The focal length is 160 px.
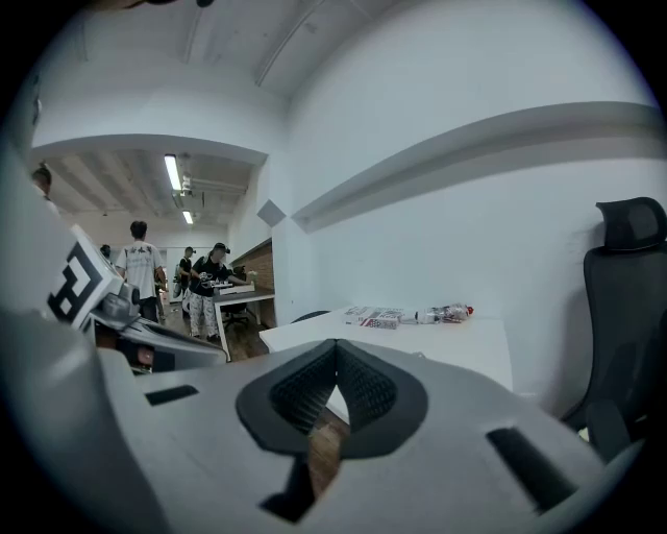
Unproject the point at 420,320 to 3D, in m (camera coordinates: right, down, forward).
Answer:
(0.352, 0.238, 0.577)

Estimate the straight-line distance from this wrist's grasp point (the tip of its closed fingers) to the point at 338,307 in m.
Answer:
1.065

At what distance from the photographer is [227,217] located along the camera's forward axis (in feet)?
17.165

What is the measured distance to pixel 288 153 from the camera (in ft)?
4.426

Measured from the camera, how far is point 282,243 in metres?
1.371

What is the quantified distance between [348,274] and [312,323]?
1.411 feet

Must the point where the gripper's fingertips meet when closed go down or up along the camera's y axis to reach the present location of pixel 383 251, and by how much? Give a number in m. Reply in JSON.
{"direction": "up", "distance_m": 0.113}

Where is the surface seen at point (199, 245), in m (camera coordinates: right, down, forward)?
(-5.168, -0.658, 4.909)

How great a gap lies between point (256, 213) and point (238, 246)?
2949mm

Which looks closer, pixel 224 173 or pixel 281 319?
pixel 281 319

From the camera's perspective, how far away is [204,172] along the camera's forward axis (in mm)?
2652

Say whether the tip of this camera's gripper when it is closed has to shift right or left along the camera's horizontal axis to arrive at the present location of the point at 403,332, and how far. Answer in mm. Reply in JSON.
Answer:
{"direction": "right", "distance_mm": 267}

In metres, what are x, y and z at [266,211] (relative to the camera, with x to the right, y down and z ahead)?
(-0.648, -0.490, 1.382)

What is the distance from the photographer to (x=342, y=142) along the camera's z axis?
2.639 feet

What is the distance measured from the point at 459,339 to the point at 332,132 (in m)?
1.266

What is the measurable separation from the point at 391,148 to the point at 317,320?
2.913ft

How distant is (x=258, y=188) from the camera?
146.7 cm

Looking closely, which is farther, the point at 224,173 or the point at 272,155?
the point at 224,173

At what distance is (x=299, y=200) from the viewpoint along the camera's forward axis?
3.899 ft

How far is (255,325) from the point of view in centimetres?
268.5

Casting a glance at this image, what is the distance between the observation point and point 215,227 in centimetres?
533.9

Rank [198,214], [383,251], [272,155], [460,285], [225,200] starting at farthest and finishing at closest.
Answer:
[198,214]
[225,200]
[272,155]
[383,251]
[460,285]

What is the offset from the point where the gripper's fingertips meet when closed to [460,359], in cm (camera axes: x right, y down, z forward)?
(33.3, 19.8, 19.9)

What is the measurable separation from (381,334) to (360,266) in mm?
488

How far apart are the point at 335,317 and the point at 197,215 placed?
648.1 centimetres

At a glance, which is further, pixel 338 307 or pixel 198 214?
pixel 198 214

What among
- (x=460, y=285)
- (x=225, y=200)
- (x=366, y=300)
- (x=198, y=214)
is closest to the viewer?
(x=460, y=285)
